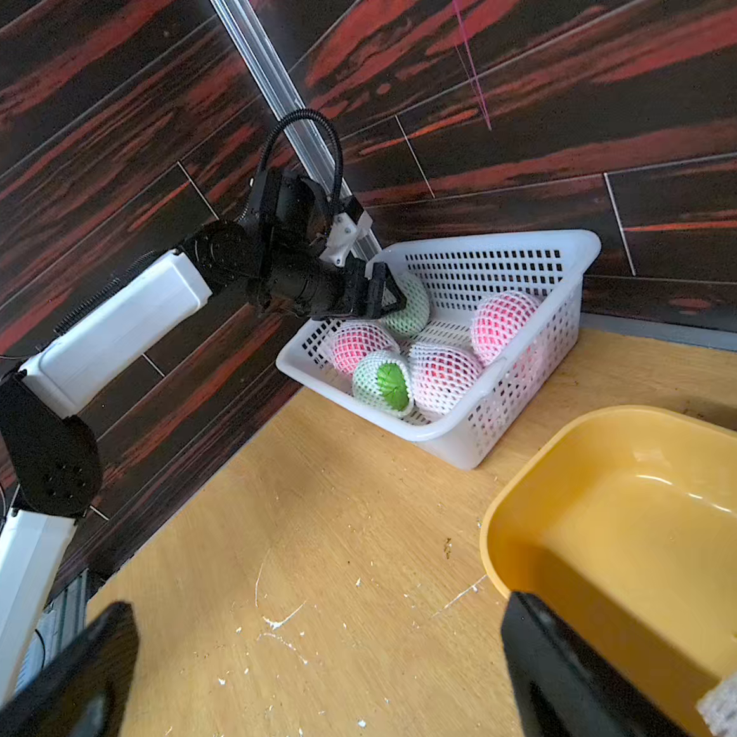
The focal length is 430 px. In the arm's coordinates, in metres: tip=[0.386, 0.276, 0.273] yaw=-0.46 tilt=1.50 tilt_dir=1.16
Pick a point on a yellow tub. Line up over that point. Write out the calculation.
Yellow tub: pixel (687, 537)
Going straight down, the gripper lands: below the picture
Offset right in the picture: about 0.138 m
Offset up in the picture: about 0.138 m
Picture right, in the arm's axes = (cos(yaw), sin(yaw)) = (cos(-0.46), sin(-0.46)) = (0.896, -0.444)
Picture up, in the arm's axes = (-sin(yaw), cos(yaw)) = (0.444, 0.896)
Move = offset right * picture right + offset up * picture up = 0.138 * (0.896, -0.444) + 0.138 * (0.444, 0.896) = (0.185, 0.062) m
Target = tip + move = (0.386, 0.276) + (0.185, 0.062) = (0.571, 0.338) m
Length of the move = sqrt(0.185^2 + 0.062^2) = 0.195 m
Lined up already (within 0.02 m)? 0.195 >= 0.02, so no
